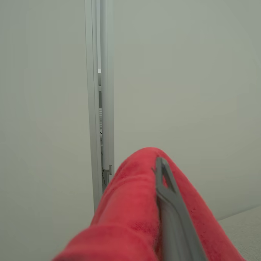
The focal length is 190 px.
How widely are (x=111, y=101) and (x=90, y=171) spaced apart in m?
0.231

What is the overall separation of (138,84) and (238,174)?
698mm

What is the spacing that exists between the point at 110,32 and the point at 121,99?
0.634ft

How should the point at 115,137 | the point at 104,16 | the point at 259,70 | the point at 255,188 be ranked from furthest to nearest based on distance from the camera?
1. the point at 255,188
2. the point at 259,70
3. the point at 115,137
4. the point at 104,16

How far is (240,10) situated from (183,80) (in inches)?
14.77

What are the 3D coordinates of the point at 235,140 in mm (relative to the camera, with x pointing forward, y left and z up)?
(839, -490, -46)

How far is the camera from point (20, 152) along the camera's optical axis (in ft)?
1.708

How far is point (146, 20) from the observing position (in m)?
0.581

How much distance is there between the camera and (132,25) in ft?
1.866

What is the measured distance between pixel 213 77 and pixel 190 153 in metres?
0.322

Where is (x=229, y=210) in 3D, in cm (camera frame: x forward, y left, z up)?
(93.3, -51.9, -42.2)

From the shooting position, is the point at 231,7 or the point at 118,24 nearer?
the point at 118,24

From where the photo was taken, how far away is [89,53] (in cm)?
54.6

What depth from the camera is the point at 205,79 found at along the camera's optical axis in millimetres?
710

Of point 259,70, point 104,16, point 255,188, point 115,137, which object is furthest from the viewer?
point 255,188

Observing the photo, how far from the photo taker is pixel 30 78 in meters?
0.497

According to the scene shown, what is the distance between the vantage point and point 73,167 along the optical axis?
58.8cm

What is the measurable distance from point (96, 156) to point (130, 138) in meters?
0.124

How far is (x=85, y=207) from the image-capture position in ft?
2.068

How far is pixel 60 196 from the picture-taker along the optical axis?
59.0 cm

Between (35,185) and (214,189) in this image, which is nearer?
(35,185)

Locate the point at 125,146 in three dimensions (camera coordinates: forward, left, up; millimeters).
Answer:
(646, 16, -54)

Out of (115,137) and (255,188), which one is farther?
(255,188)
